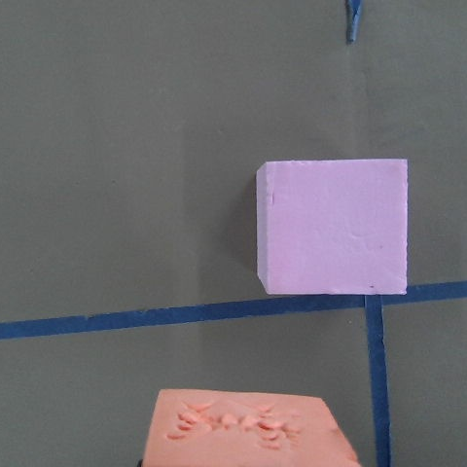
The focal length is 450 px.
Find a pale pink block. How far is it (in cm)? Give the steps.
Location: (332, 216)
Endpoints: (332, 161), (332, 293)
Size in the image = 293 - 161 = 132 px
Actual size ≈ 5.8 cm
Distance = focal length * actual size / size in the image = 450 * 5.8 / 132 = 19.8 cm
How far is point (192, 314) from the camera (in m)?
0.258
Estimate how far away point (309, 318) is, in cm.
25.8
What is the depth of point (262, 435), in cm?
13.6
